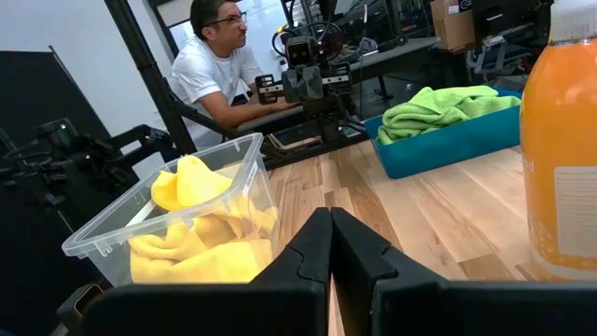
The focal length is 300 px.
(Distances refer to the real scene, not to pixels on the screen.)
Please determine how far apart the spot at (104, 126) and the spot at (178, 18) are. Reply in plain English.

Straight-line distance, the spot at (104, 126) to the spot at (178, 18): 1.37 m.

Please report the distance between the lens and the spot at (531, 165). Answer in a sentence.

The range from the camera to the spot at (531, 165) is 0.23 m.

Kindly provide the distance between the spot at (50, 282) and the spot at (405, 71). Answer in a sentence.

From the spot at (50, 282) to the spot at (405, 71) it is 2.32 m.

